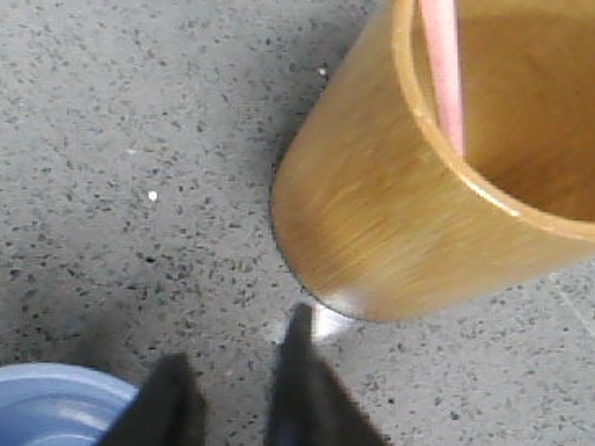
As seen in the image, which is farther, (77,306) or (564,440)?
(564,440)

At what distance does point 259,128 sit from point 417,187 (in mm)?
132

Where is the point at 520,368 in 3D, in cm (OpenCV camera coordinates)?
(8.0, 5.2, 29.4)

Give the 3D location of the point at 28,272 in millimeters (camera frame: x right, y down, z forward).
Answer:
(-90, 16, 264)

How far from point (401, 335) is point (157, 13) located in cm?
14.8

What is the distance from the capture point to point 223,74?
296 mm

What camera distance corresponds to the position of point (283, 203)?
26.1cm

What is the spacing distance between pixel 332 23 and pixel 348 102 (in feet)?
0.434

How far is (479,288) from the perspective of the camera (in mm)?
211

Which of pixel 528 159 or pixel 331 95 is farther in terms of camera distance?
pixel 528 159

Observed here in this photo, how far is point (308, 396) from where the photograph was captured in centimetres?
10.1

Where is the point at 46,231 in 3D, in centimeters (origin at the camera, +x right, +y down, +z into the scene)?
(-8.5, 0.3, 26.9)

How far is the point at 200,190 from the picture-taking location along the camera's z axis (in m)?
0.283

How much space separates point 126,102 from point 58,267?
0.064 metres

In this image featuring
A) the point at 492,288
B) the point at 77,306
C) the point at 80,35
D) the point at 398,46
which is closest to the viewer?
the point at 398,46

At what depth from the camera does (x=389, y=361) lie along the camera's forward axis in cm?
28.3

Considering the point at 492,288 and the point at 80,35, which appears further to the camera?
the point at 80,35

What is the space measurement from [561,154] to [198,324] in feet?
0.417

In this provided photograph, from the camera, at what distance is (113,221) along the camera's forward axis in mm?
274

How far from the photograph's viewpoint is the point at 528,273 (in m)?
0.192

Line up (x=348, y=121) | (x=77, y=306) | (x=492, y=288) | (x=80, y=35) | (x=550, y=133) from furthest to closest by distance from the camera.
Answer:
(x=80, y=35) > (x=77, y=306) > (x=550, y=133) > (x=492, y=288) > (x=348, y=121)

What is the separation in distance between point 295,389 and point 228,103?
0.203 meters

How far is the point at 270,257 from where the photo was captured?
28.2cm
